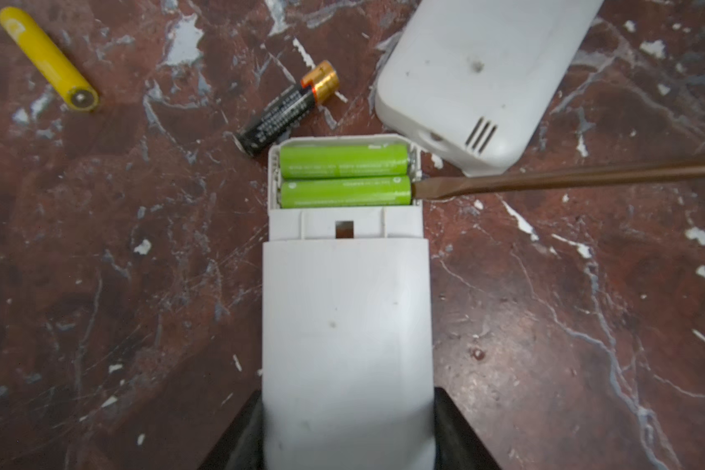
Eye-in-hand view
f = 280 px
At its longest, the black-and-copper battery at pixel (x=319, y=83) measures roughly 4.2 cm.
From the black-and-copper battery at pixel (x=319, y=83) to the yellow battery at pixel (x=76, y=92) it is 9.2 cm.
